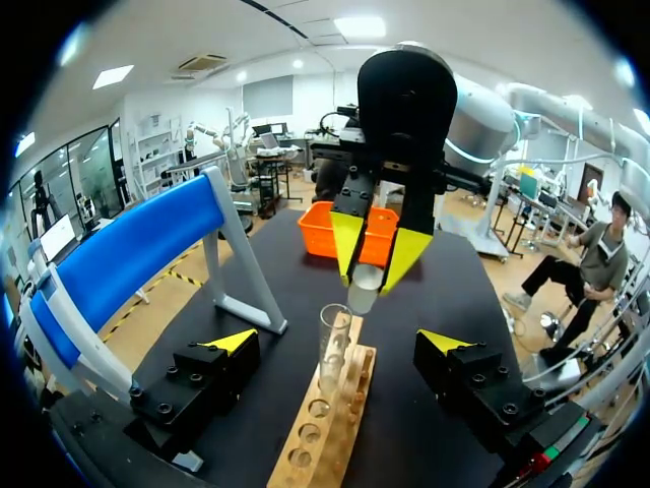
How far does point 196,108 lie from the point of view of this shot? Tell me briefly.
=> 334.9 cm or so.
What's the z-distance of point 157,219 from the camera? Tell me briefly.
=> The depth is 15.9 cm.
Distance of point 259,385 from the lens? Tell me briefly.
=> That's 26.5 cm.
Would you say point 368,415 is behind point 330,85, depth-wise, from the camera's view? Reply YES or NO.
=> NO
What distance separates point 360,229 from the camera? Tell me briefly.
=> Depth: 12.4 cm.
